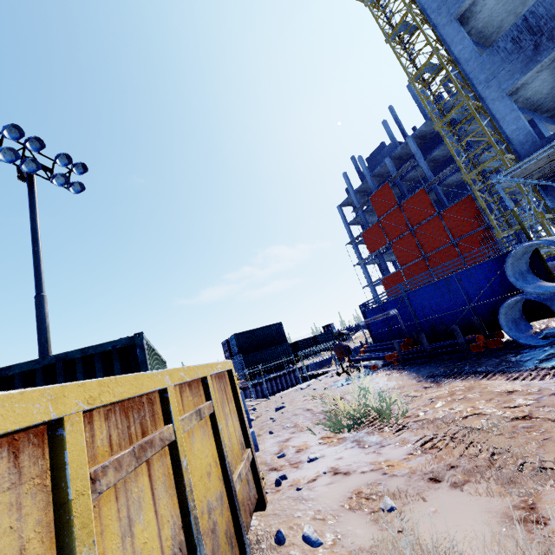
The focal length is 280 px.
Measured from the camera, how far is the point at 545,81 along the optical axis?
1066 centimetres

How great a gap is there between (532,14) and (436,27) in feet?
11.9

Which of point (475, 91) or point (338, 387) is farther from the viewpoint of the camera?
point (475, 91)

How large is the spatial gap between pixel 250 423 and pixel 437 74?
3109cm

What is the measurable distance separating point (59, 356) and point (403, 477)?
199 inches

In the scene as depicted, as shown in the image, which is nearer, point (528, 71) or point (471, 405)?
point (471, 405)

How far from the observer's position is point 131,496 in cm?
123

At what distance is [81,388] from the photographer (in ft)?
3.45

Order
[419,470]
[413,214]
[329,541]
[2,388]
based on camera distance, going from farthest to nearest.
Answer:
1. [413,214]
2. [2,388]
3. [419,470]
4. [329,541]

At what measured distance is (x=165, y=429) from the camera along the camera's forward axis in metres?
1.57

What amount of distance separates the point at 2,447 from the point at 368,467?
3.90 meters

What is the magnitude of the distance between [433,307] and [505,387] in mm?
5477

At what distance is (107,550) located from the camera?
1.03 meters

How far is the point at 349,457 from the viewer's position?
4.01m

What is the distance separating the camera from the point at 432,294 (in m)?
9.76

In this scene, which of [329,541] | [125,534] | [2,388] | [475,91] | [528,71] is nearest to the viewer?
[125,534]

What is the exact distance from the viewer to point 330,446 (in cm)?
475

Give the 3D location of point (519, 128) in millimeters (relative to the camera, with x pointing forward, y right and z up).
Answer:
(9656, 8404, 5175)

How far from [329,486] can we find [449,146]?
84.7ft

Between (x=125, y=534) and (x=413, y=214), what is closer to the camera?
(x=125, y=534)

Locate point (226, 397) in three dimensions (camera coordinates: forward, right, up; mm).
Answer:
(3072, -562, -1330)

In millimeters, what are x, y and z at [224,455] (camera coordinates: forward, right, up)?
(2314, -445, -1486)

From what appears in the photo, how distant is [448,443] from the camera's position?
3455mm
